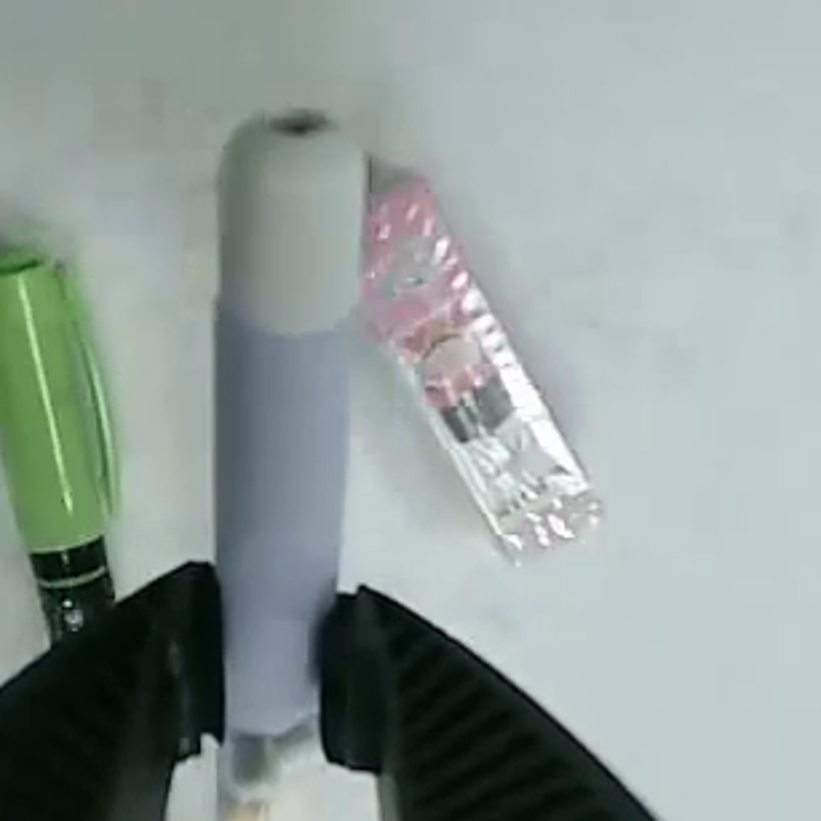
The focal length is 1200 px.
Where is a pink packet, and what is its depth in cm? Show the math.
Position in the image: (429, 316)
Edge pixels: (410, 387), (507, 334)
Span in pixels = √((507 − 410)² + (387 − 334)²) = 111 px
Actual span ≈ 1.7 cm
Distance = focal length × actual span / span in pixels = 1200 × 1.7 / 111 = 18.4 cm
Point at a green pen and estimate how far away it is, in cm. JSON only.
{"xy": [25, 303], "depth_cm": 15.9}
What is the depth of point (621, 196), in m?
0.18
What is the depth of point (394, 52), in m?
0.17
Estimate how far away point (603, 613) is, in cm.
20.2
